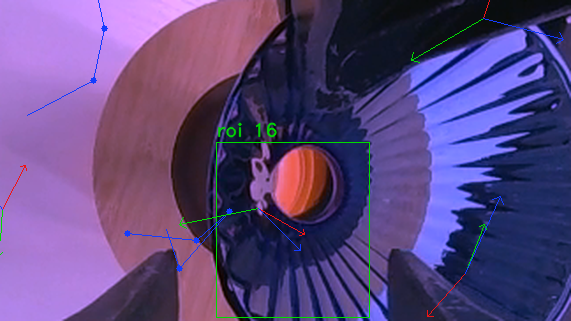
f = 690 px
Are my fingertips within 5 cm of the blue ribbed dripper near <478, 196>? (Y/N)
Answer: N
